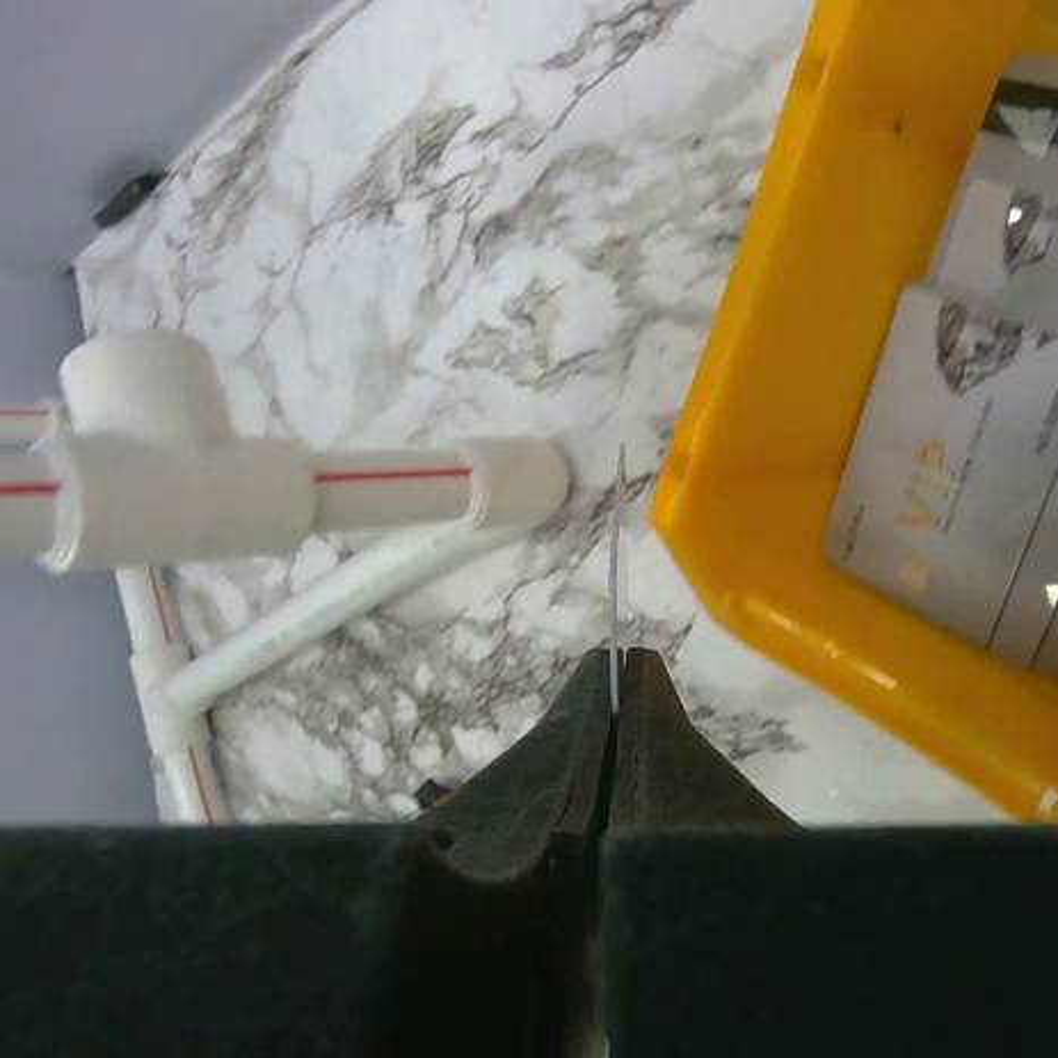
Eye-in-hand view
The width of the card at (979, 394) is 5 cm.
The card at (979, 394) has a depth from the camera of 23 cm.
Along its longest axis, the card at (979, 394) measures 8 cm.
